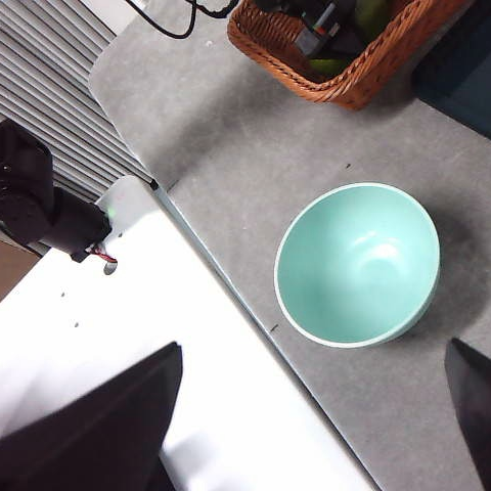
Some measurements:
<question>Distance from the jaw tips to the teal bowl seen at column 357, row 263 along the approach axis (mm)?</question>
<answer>roughly 236mm</answer>
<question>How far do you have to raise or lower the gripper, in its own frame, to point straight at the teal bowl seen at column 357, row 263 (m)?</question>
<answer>down by 0.077m</answer>
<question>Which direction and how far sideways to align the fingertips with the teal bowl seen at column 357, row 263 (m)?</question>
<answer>right by 0.035m</answer>
